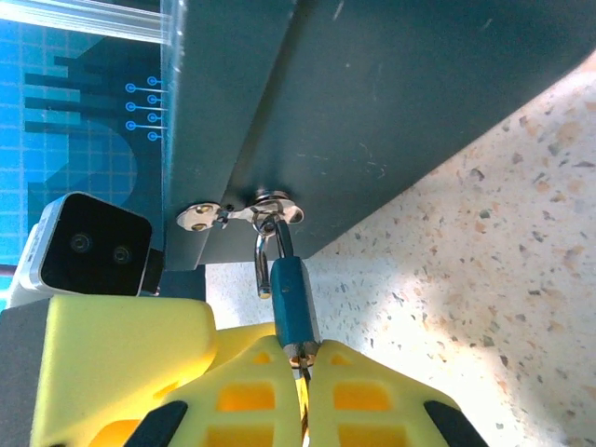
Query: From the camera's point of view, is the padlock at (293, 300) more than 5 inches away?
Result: No.
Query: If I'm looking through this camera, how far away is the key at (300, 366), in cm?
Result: I'd estimate 7.8 centimeters.
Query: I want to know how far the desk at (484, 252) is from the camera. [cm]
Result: That's 9.2 centimeters.
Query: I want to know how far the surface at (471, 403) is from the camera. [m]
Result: 0.095 meters from the camera.
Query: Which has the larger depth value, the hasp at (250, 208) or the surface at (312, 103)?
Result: My answer is the hasp at (250, 208).
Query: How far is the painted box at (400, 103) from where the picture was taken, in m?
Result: Somewhere near 0.072 meters.
